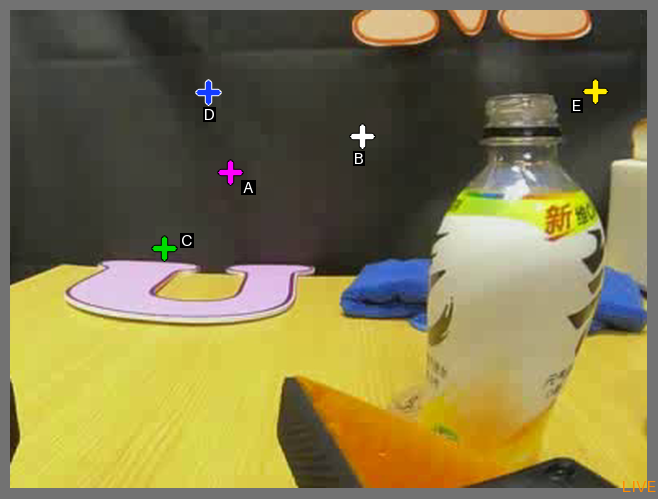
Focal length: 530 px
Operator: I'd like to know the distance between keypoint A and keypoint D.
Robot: 17.4 centimetres
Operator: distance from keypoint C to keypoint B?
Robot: 44.4 centimetres
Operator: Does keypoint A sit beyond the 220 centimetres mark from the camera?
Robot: No
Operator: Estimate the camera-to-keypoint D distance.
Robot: 90.0 centimetres
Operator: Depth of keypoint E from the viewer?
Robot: 94.8 centimetres
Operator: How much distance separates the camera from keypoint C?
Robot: 97.2 centimetres
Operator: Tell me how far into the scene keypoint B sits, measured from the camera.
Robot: 93.9 centimetres
